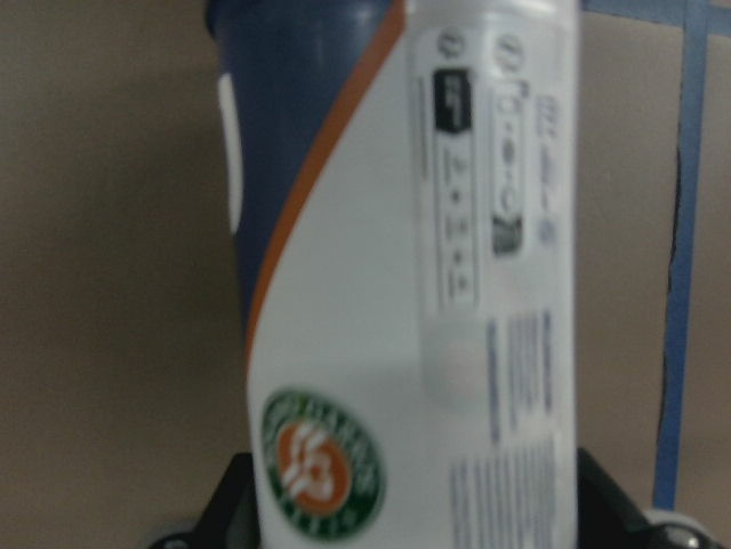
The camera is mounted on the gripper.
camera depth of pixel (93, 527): 6 inches.
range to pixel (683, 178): 8 inches.
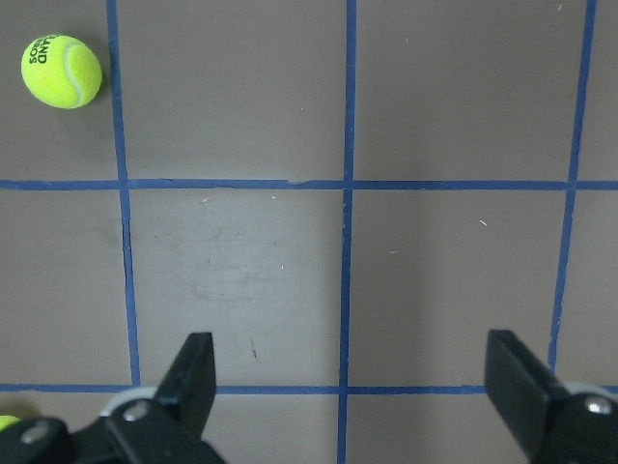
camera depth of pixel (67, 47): 16 inches.
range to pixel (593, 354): 20 inches.
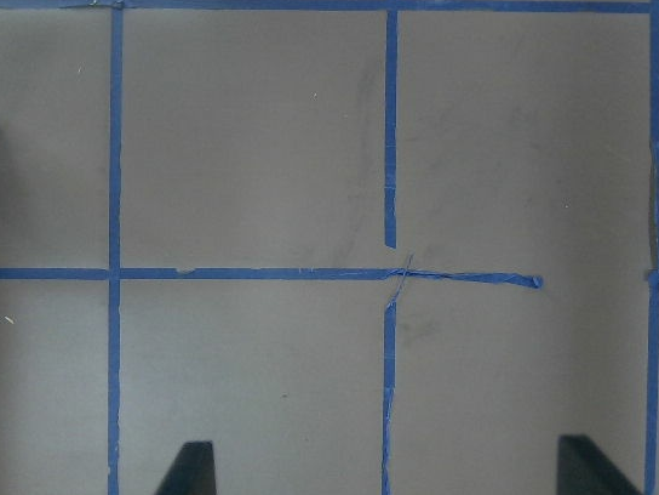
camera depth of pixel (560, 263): 20 inches.
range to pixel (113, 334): 20 inches.
